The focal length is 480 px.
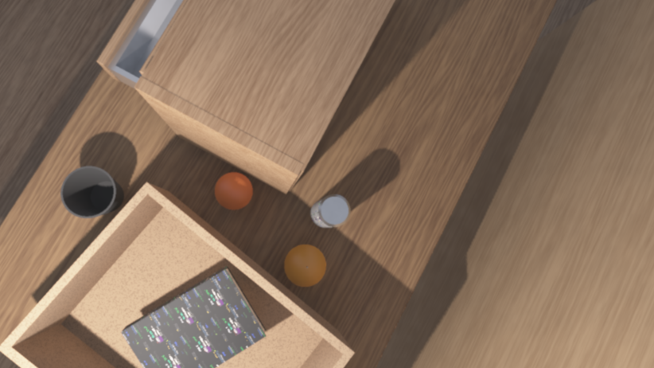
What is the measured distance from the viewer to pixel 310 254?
841 mm

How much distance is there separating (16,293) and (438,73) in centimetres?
87.3

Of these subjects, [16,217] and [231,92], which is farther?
[16,217]

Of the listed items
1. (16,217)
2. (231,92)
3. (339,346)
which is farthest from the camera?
(16,217)

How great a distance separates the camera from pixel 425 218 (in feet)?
3.08

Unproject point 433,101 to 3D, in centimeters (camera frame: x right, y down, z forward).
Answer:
(21.1, -16.4, 96.4)

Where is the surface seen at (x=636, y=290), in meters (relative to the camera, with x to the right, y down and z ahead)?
(0.389, 0.133, 0.613)

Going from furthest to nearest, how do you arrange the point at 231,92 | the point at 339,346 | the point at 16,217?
1. the point at 16,217
2. the point at 339,346
3. the point at 231,92

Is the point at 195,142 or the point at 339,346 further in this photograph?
the point at 195,142

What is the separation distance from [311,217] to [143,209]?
0.976 feet

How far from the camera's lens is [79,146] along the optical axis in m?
0.87

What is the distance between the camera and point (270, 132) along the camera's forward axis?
59.6cm

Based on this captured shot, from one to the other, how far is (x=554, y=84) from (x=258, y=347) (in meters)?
0.92

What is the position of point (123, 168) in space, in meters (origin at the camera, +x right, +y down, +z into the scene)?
(-0.368, -0.028, 0.874)

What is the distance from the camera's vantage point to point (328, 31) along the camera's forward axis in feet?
2.03

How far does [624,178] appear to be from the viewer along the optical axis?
2.462 feet

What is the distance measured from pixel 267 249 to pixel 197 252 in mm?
126

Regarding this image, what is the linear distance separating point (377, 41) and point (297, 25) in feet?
1.25

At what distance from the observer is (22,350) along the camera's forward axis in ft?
2.24

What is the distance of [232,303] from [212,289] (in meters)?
0.04

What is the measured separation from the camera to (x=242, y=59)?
1.968ft

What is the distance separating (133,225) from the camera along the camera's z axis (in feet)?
2.55
